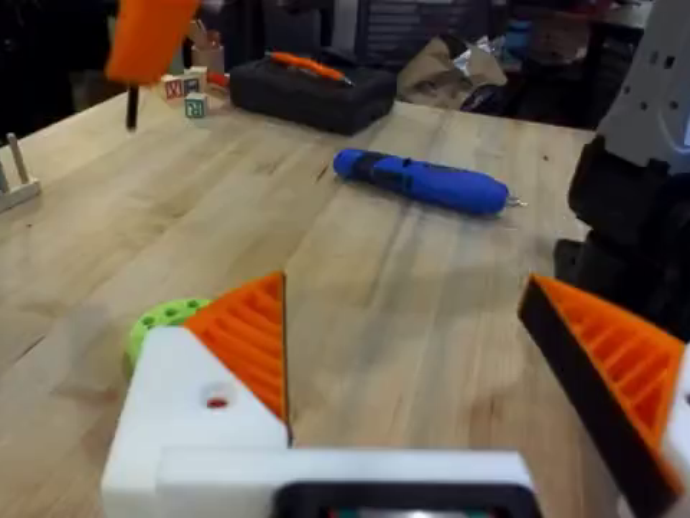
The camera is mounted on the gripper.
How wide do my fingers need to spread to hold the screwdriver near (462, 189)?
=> 0.042 metres
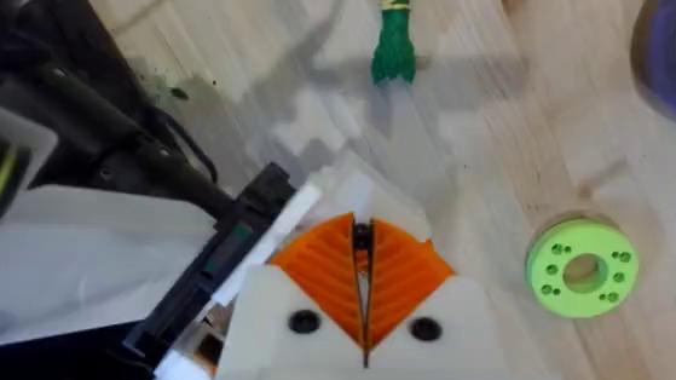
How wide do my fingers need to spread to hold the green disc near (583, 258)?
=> 0.091 metres
